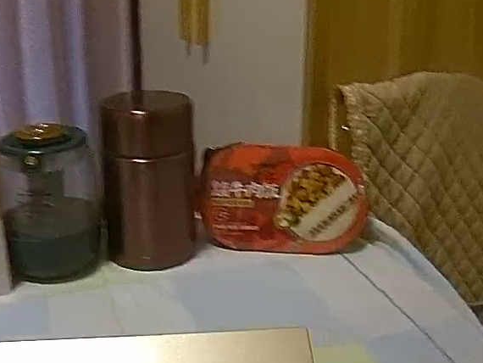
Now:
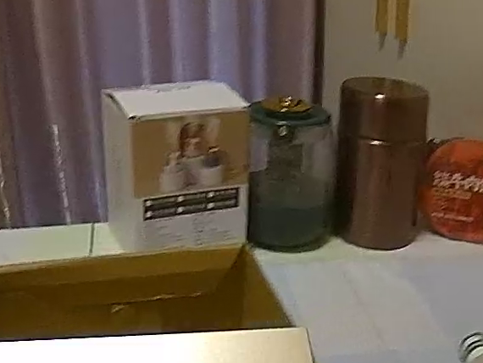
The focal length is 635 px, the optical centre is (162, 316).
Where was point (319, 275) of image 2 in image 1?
[82, 304]
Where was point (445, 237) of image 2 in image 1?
[230, 249]
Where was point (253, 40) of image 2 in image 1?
[70, 59]
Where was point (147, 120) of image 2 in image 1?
out of view
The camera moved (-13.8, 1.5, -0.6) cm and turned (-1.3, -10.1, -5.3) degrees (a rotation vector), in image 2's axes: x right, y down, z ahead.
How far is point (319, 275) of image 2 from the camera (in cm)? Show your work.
In image 1: (82, 304)
Lens distortion: small
Corrected for the turn = (82, 304) rotated by (1.3, 10.1, 5.3) degrees = (196, 288)
Parallax in x = 196 - 319 = -123 px
Pixels from centre = 196 - 162 = 34 px
Depth = (focal length × move right - pixels from centre × move ahead) / parallax = (635 × (-13.8) - 34 × (-0.6)) / (-123) = (-8763 - (-20.4)) / (-123) = -8742.6 / (-123) = 71.1 cm
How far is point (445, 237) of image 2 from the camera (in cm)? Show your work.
In image 1: (230, 249)
Lens distortion: too large to triangulate
Estimated depth ≈ 76.4 cm
